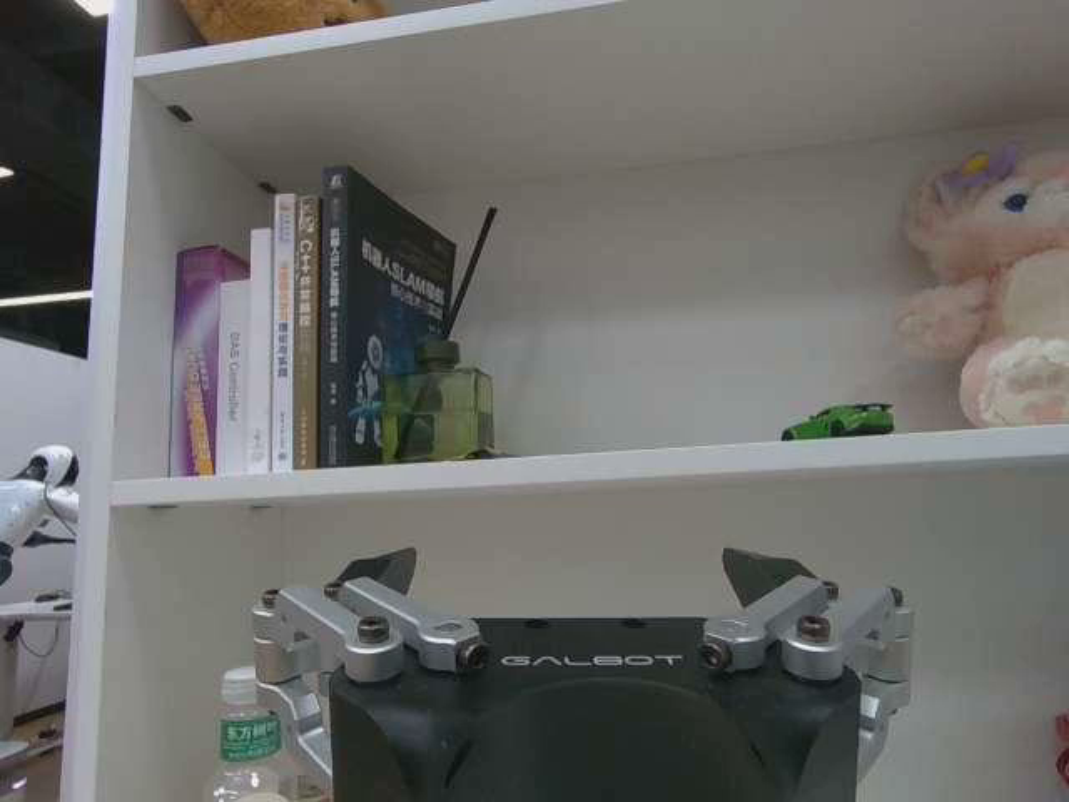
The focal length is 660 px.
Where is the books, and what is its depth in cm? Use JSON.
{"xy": [308, 333], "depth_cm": 53.0}
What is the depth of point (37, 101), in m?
3.885
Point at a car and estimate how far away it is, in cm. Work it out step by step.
Position in the image: (839, 421)
Edges: (791, 424), (893, 417)
Apparent span = sqrt((893 - 791)**2 + (424 - 417)**2) = 102 px
True span ~ 6.6 cm
Distance from the camera = focal length * true span / apparent span = 660 * 6.6 / 102 = 42.7 cm
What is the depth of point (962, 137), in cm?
64.6
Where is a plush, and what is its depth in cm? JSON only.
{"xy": [996, 283], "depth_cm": 53.8}
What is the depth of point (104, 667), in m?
0.463
